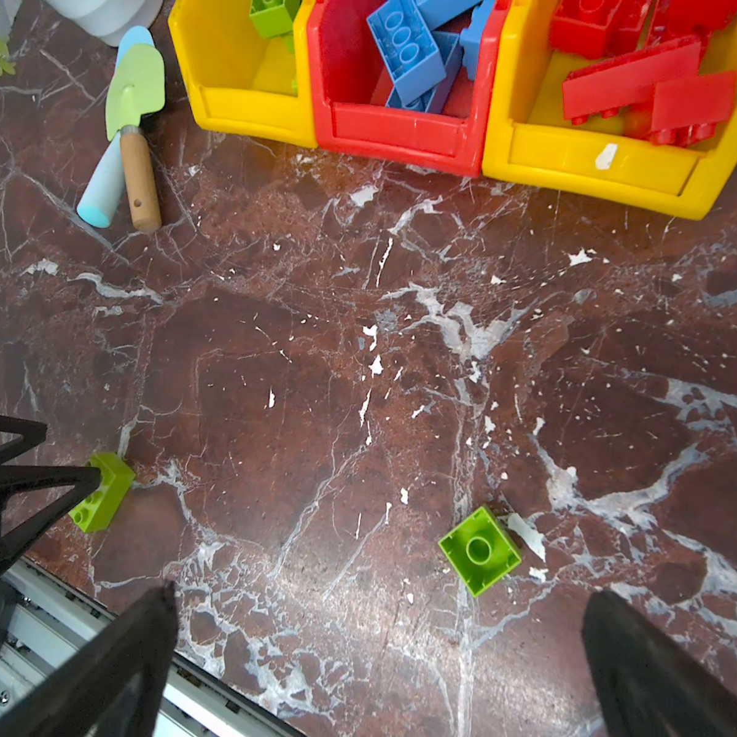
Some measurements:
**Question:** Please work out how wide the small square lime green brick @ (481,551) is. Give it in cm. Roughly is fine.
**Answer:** Approximately 3 cm.

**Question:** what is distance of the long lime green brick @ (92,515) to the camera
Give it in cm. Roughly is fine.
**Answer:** 32 cm from the camera.

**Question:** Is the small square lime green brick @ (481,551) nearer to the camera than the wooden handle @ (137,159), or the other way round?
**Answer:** Should be the small square lime green brick.

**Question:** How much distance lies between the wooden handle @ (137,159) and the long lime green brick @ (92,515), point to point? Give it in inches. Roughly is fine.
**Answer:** I'd say 11 in.

